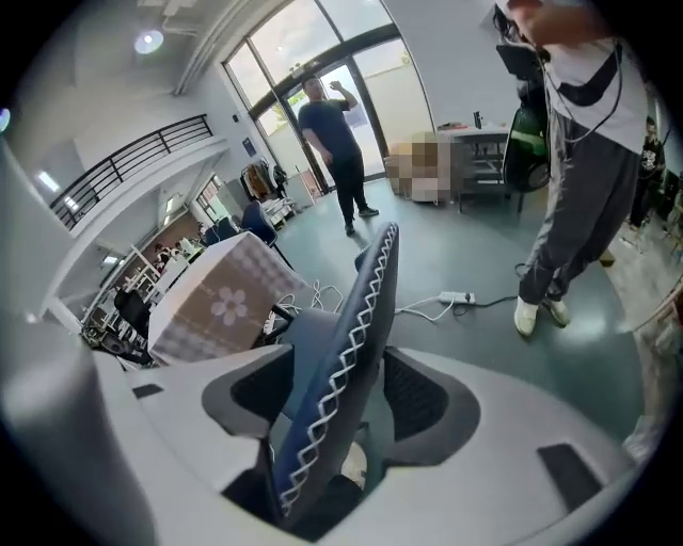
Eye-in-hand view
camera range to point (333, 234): 2.08 metres
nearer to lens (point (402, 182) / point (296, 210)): point (402, 182)
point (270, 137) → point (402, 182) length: 3.45 metres
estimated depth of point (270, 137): 3.09 metres
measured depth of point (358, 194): 1.89 metres
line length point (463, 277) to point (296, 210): 3.56 metres
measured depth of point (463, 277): 0.93 metres
